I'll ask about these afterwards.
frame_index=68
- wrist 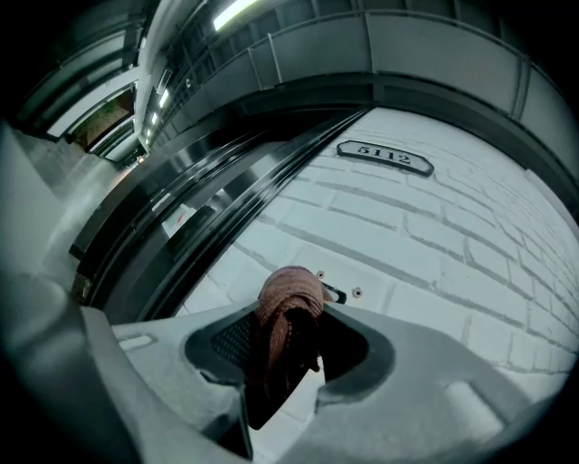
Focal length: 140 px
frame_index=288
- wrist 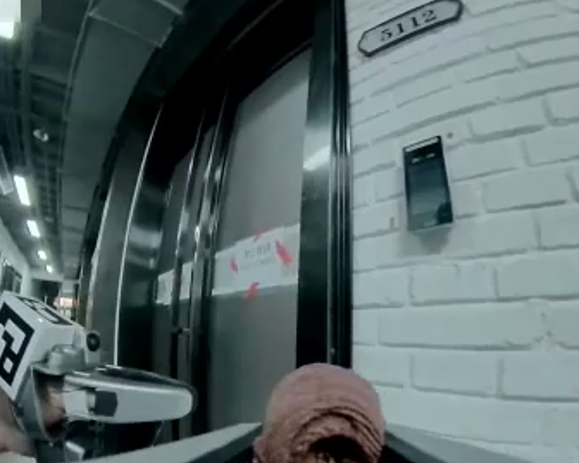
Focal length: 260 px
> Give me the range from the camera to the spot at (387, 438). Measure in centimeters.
The range from the camera to the spot at (387, 438) is 7.2 centimetres.
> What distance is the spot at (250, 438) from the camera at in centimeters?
From the lens, the spot at (250, 438) is about 7.8 centimetres away.
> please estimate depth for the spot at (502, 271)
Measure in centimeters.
From the viewpoint of this photo, the spot at (502, 271) is 28.1 centimetres away.
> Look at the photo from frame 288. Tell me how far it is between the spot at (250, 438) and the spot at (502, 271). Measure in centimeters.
The estimated distance from the spot at (502, 271) to the spot at (250, 438) is 36.6 centimetres.
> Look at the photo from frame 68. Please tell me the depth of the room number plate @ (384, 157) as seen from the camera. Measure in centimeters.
The room number plate @ (384, 157) appears at a camera distance of 28.8 centimetres.
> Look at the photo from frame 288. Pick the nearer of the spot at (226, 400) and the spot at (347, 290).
Of the spot at (226, 400) and the spot at (347, 290), the one in front from the camera's view is the spot at (347, 290).
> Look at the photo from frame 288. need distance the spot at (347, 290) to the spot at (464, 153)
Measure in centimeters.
Straight-line distance, the spot at (347, 290) to the spot at (464, 153): 30.1 centimetres.
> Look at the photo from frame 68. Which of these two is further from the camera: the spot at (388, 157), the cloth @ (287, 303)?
Of the spot at (388, 157) and the cloth @ (287, 303), the more remote from the camera is the spot at (388, 157).
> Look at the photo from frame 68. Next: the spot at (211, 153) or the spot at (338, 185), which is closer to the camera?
Measured from the camera, the closer of the spot at (211, 153) and the spot at (338, 185) is the spot at (338, 185).
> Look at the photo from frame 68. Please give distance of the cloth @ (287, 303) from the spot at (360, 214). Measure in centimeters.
From the cloth @ (287, 303) to the spot at (360, 214) it is 18.8 centimetres.
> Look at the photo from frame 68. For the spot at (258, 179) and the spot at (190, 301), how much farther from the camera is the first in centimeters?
Behind the spot at (190, 301), at a greater camera distance, sits the spot at (258, 179), by 8.1 centimetres.
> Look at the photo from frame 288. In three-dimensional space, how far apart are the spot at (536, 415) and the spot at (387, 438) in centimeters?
A straight line from the spot at (536, 415) to the spot at (387, 438) would be 32.5 centimetres long.
